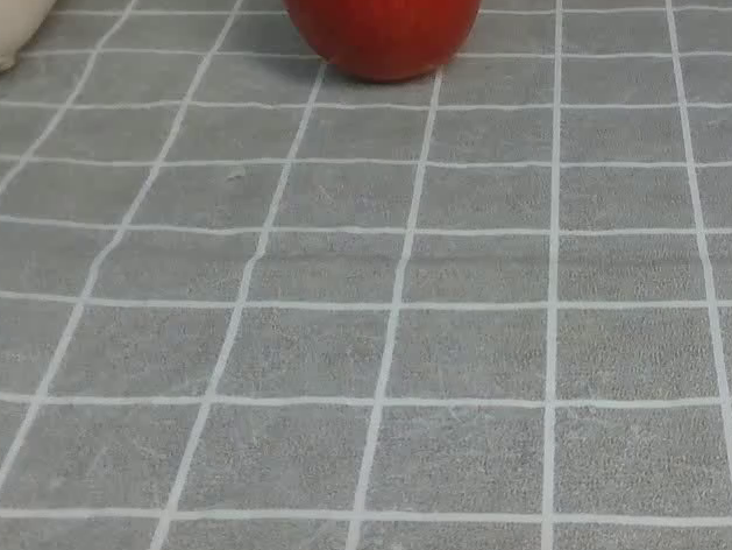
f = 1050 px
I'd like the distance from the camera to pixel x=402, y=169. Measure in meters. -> 0.388
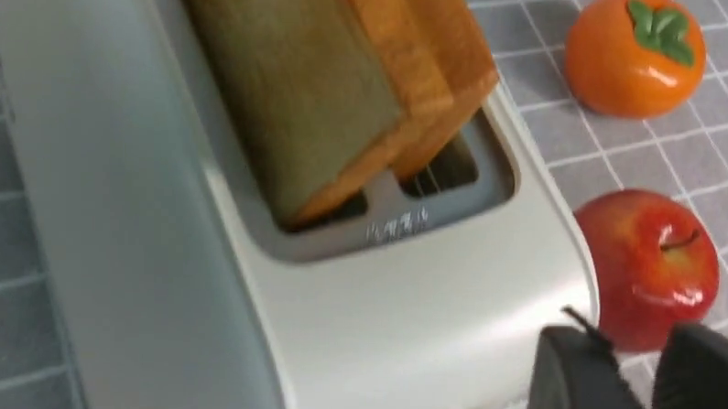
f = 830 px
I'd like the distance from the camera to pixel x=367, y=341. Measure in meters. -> 0.204
